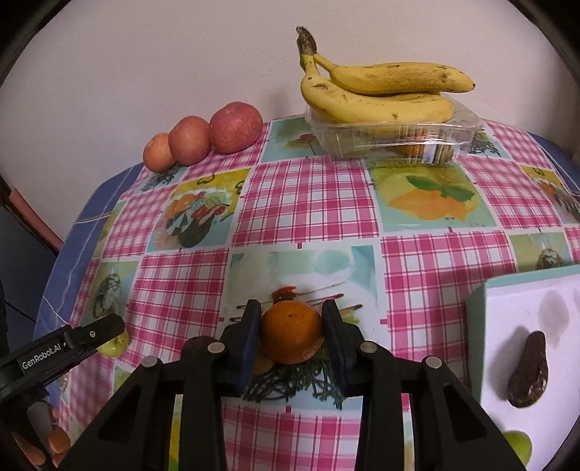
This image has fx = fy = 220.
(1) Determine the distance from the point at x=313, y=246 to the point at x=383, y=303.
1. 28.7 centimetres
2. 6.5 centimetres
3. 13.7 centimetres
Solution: 2.
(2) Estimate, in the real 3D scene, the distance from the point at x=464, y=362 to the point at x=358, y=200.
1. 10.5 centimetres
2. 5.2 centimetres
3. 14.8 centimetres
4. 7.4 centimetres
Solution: 3.
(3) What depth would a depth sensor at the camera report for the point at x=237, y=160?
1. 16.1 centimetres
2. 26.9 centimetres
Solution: 2.
